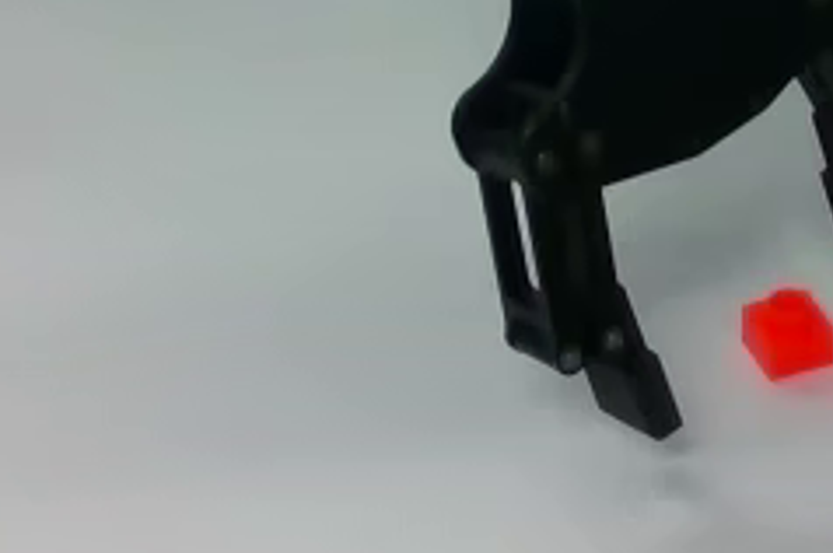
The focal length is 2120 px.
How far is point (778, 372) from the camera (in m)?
0.443
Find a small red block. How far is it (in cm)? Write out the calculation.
Pixel: (789, 330)
Endpoints: (769, 299), (810, 372)
Span in the image = √((810 − 769)² + (372 − 299)²) = 84 px
Physical span ≈ 1.7 cm
Depth = focal length × physical span ÷ span in the image = 2120 × 1.7 ÷ 84 = 42.9 cm
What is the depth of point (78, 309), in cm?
48.1
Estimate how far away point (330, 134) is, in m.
0.533
